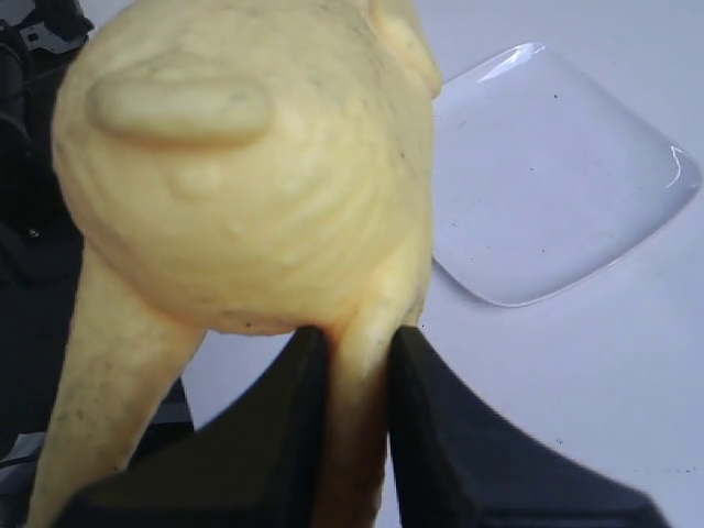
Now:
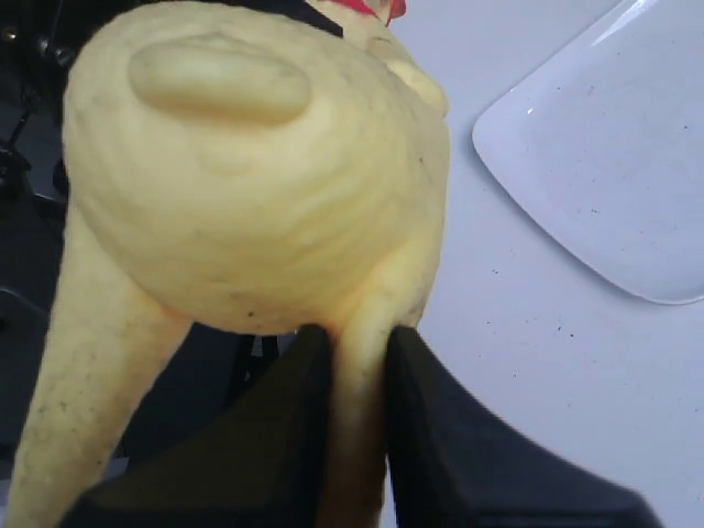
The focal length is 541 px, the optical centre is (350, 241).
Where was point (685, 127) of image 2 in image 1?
[532, 168]
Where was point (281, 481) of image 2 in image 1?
on the gripper
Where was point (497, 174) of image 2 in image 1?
hidden
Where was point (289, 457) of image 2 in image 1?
on the gripper
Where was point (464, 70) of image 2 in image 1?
hidden
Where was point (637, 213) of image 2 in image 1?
[487, 231]
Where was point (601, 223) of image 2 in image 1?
[459, 235]
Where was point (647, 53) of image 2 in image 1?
[511, 102]
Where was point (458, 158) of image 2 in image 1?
hidden
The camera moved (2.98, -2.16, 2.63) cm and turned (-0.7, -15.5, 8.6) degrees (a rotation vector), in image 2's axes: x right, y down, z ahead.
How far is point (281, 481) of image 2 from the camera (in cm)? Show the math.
In image 1: it moves with the camera, so can't triangulate
Estimated depth ≈ 5.9 cm
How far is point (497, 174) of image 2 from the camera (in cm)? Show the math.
In image 1: hidden, so can't triangulate
Estimated depth ≈ 46.3 cm
